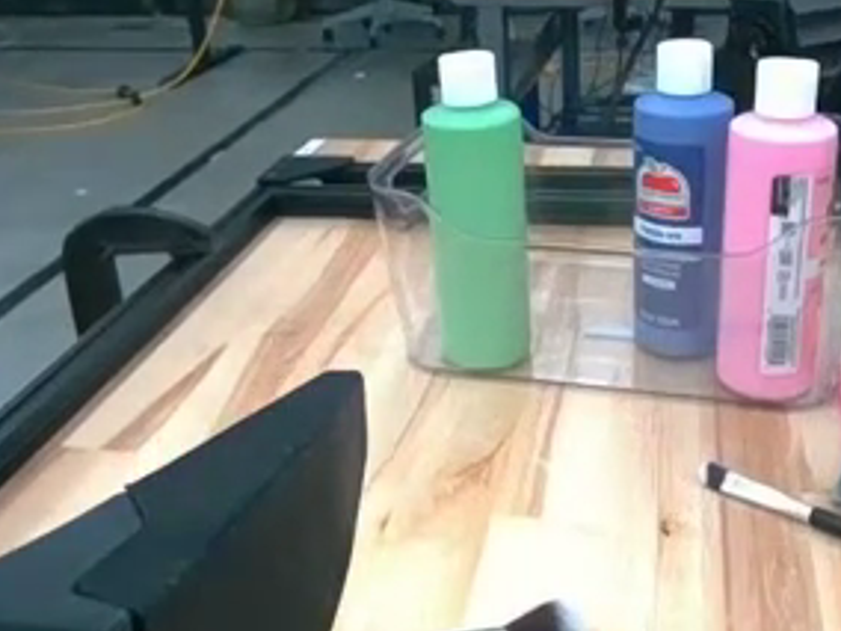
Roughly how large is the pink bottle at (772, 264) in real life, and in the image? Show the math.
Real size ≈ 16.4 cm
Endpoints: (761, 397), (791, 61)
Apparent size = √((791 - 761)² + (397 - 61)²) = 337 px
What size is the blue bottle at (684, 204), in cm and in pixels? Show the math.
Real size ≈ 15.5 cm
Endpoints: (684, 39), (684, 356)
Apparent size = 356 - 39 = 317 px
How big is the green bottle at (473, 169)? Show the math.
Real size ≈ 16.5 cm
Endpoints: (469, 51), (482, 368)
Apparent size = √((482 - 469)² + (368 - 51)²) = 317 px
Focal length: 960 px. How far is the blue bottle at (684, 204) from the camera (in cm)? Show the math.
Distance from the camera = focal length · real size / apparent size = 960 · 15.5 / 317 = 46.9 cm
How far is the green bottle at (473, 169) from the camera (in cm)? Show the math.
Distance from the camera = focal length · real size / apparent size = 960 · 16.5 / 317 = 50.0 cm
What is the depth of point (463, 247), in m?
0.483
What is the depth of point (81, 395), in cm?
49.4
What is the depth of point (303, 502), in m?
0.083
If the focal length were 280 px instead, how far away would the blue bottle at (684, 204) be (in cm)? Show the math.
Distance from the camera = focal length · real size / apparent size = 280 · 15.5 / 317 = 13.7 cm
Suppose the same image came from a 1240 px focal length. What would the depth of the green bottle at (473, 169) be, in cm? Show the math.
Distance from the camera = focal length · real size / apparent size = 1240 · 16.5 / 317 = 64.5 cm
